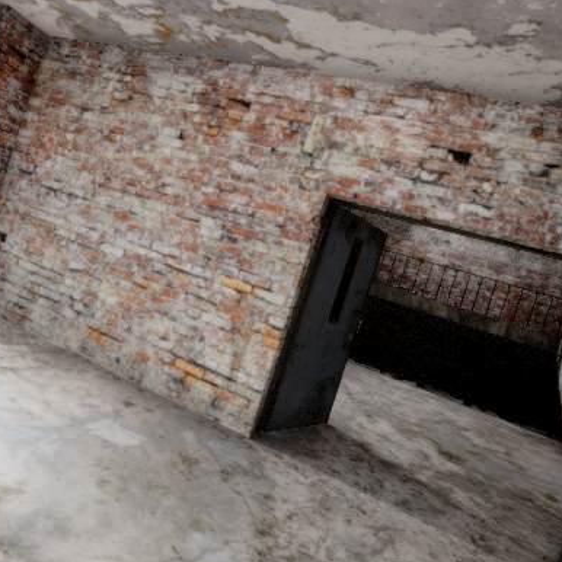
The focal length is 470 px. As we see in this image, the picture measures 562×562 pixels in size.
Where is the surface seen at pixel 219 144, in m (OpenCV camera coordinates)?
(-0.60, -1.29, 4.28)

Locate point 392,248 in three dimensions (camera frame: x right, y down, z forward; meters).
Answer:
(2.81, -0.91, 12.71)

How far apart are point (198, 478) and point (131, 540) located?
0.85 meters

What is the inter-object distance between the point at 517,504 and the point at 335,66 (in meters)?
4.41

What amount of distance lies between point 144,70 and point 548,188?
3728 mm

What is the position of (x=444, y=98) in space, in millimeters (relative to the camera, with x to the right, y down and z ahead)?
(1271, -1466, 3836)

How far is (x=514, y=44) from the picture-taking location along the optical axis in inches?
117

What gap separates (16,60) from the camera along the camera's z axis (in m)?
4.56

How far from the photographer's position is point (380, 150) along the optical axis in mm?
3935

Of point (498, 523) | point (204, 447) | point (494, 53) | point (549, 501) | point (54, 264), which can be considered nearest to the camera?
point (494, 53)

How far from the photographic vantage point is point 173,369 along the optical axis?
4281 mm

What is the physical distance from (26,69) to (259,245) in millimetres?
3376

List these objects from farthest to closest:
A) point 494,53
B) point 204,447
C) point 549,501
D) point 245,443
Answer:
point 549,501, point 245,443, point 204,447, point 494,53

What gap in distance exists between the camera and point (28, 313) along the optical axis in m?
4.72

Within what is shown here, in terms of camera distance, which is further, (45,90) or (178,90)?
(45,90)

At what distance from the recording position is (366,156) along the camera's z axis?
13.0ft

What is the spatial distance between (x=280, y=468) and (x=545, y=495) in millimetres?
3454

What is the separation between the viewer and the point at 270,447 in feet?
13.3

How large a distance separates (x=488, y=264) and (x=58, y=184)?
10492mm

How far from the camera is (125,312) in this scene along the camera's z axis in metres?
4.43

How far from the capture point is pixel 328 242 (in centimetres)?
433

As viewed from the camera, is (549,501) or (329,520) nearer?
(329,520)

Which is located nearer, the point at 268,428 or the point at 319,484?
the point at 319,484
